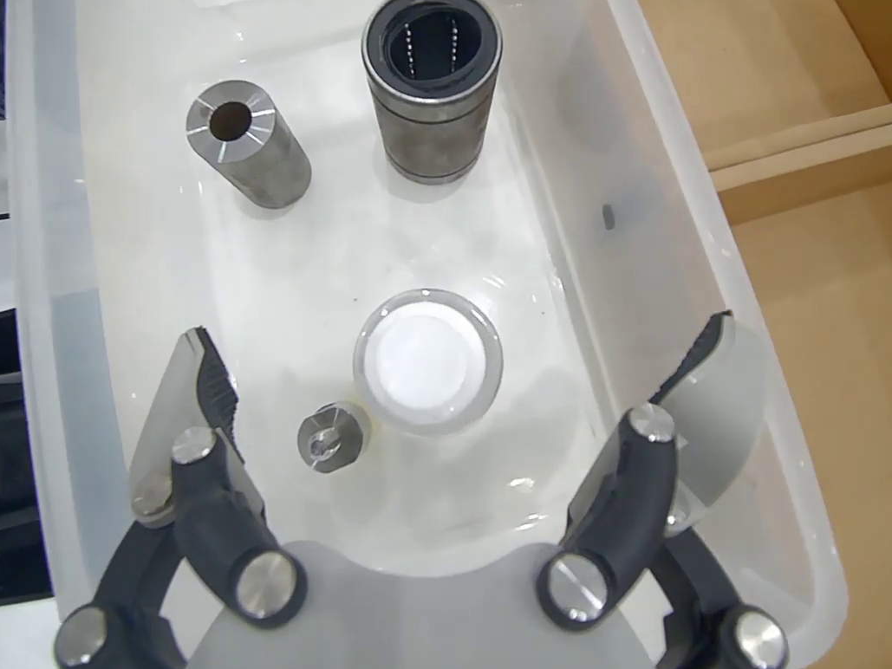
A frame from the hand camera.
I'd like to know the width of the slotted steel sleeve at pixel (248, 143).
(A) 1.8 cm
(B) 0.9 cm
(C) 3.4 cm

C

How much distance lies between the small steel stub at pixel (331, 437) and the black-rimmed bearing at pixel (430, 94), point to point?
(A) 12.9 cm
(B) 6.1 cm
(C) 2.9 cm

A

